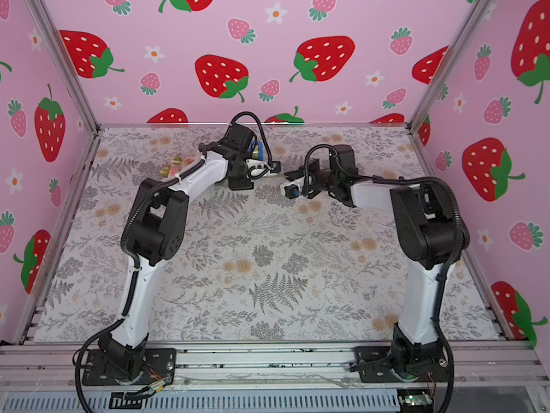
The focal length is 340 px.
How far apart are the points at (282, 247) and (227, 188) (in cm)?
25.4
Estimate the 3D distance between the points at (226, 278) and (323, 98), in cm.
68.7
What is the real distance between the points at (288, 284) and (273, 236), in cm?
13.6
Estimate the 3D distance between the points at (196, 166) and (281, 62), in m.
0.556
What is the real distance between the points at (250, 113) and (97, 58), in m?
0.542
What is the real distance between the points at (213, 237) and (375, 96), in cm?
74.1
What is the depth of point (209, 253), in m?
0.928
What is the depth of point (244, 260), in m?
0.913
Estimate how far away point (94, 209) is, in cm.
101.6
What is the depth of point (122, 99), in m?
1.182
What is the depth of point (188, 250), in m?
0.930
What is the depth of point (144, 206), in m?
0.592
